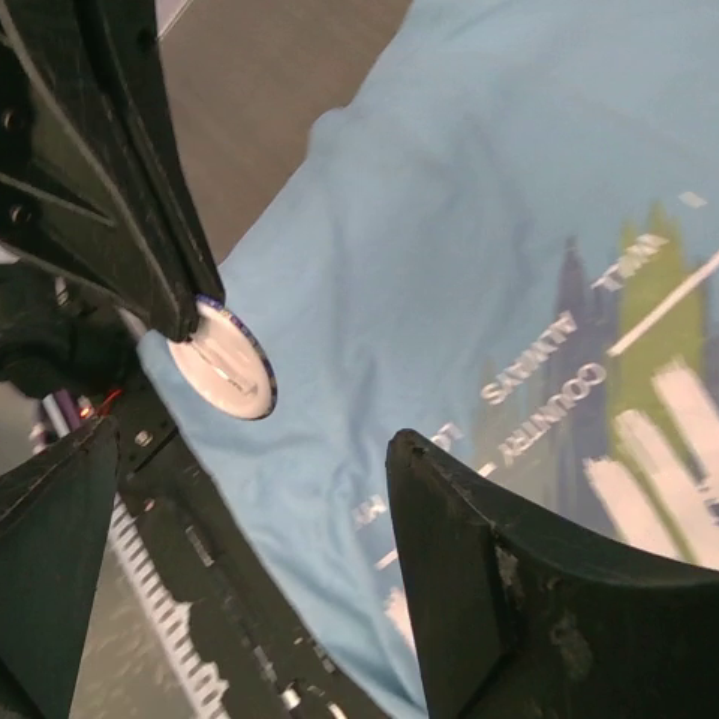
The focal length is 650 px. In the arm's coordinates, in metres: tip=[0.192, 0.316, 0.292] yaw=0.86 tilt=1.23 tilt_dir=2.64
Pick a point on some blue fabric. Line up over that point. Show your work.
Blue fabric: pixel (583, 150)
Where the gripper would land: (503, 507)
Gap right in the image ≈ 0.071 m
Gap up in the image ≈ 0.209 m
Image right, in the arm's axes = (cos(yaw), sin(yaw)) = (cos(0.86), sin(0.86)) = (0.652, 0.758)
Image up, in the arm's axes = (-sin(yaw), cos(yaw)) = (-0.758, 0.652)
Move = gap right * image right + gap up * image up = 0.071 * (0.652, 0.758) + 0.209 * (-0.758, 0.652) = (-0.112, 0.190) m
New position = tip + move = (0.192, 0.316) + (-0.112, 0.190) = (0.080, 0.506) m
Distance to move = sqrt((-0.112)^2 + 0.190^2) = 0.221 m
Lined up before moving (within 0.02 m)? 0.221 >= 0.02, so no
